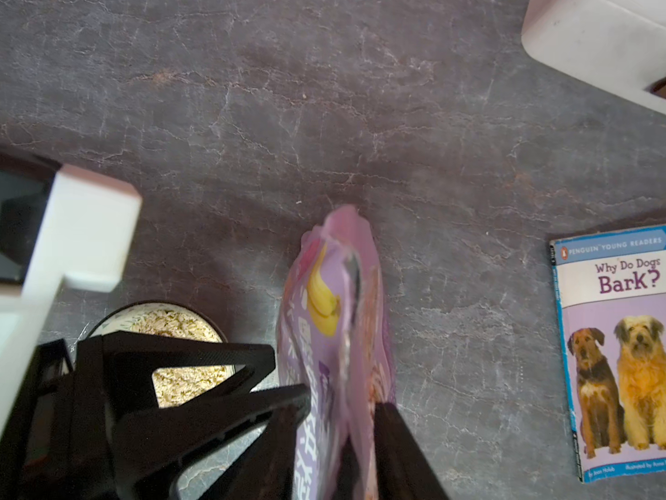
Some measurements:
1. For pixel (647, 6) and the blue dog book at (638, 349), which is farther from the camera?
blue dog book at (638, 349)
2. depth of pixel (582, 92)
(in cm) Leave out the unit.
32.5
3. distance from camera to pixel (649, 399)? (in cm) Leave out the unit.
31.4
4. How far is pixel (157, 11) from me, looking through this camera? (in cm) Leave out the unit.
28.6
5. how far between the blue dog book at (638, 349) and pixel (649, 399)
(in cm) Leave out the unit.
4.7
